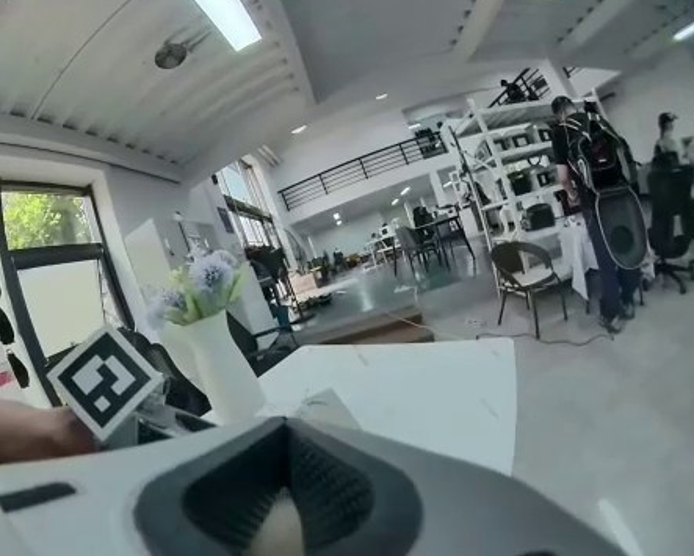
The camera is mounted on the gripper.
Input: Between pixel (220,121) and pixel (107,179), what's the distance? Measure in centimetres.
Output: 134
Input: Less than 360 cm from the camera: is that where pixel (220,121) is? Reply YES or NO.
Output: YES
Input: How far back from the lens is pixel (489,343)? Measure in centimetres.
Output: 53
Input: For pixel (456,268) and pixel (171,137), which is farther from the camera?
Output: pixel (456,268)
Input: How far is pixel (107,179) from me, looking through this camera? Measure in centimetres.
Output: 140
Input: what is distance of pixel (99,315) to the camera
Measure in centimetres.
Output: 135
